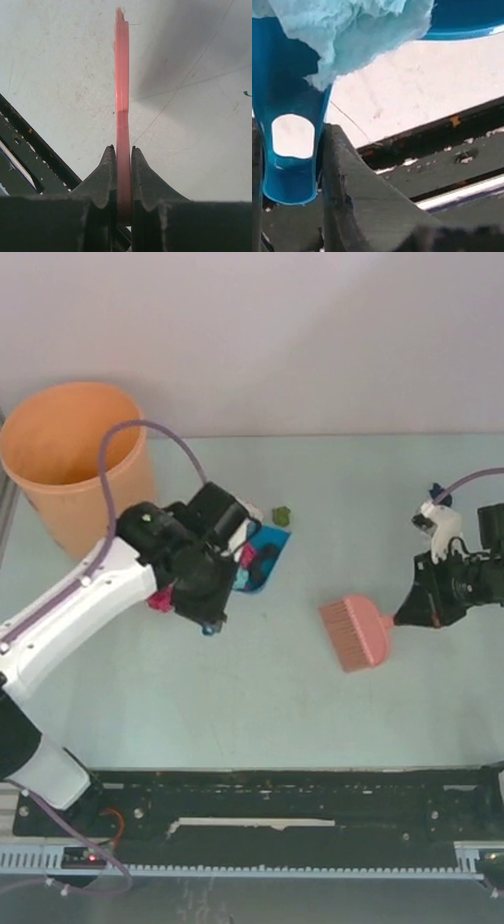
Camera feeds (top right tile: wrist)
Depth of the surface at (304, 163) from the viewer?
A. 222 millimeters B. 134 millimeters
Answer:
B
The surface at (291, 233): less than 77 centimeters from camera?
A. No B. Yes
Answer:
B
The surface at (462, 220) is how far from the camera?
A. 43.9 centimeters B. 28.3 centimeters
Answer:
A
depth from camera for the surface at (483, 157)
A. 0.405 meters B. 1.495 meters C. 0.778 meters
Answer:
A
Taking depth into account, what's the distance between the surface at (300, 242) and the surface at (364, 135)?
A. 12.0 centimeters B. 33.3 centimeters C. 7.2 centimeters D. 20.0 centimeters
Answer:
A
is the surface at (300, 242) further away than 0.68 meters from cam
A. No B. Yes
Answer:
A
